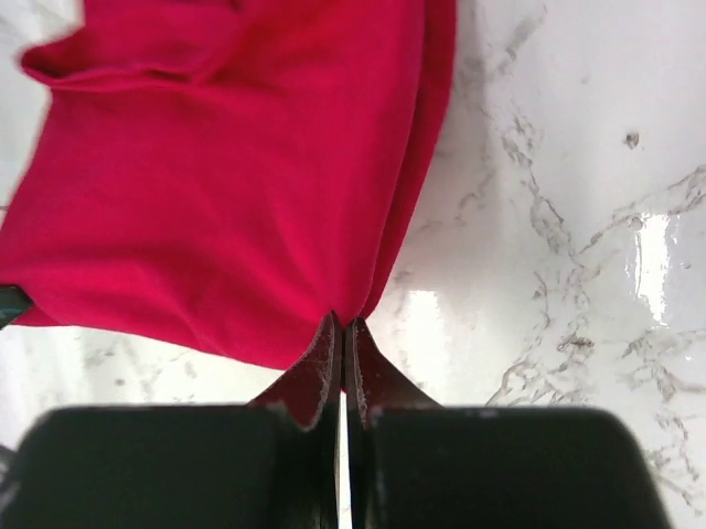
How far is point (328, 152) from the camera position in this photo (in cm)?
18.8

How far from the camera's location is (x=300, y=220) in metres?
0.190

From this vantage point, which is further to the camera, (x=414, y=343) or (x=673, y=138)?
(x=414, y=343)

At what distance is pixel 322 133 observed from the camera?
19.0 cm

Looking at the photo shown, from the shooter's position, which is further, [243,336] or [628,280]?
[243,336]

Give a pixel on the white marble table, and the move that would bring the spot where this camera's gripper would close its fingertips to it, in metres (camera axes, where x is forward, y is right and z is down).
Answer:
(574, 331), offset (0.027, 0.094, 0.006)

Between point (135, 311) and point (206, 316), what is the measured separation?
4.3 centimetres

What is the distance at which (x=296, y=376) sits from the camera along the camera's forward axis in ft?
0.304

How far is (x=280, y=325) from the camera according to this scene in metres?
0.188

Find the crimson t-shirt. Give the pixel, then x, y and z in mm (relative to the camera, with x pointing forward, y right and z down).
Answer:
(221, 200), at (208, -63, -32)

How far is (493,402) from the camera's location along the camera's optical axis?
7.87 inches

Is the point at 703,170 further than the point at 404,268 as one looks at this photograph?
No

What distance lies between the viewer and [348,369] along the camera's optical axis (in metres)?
0.098

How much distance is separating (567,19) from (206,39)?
16.2cm

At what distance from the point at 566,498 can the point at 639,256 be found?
0.527ft

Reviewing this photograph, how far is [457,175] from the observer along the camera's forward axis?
185 mm

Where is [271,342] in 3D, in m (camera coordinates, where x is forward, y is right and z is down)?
(0.187, -0.034, 0.033)

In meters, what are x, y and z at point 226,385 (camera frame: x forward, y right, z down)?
(0.288, -0.083, 0.080)

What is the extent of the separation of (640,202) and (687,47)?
0.167ft
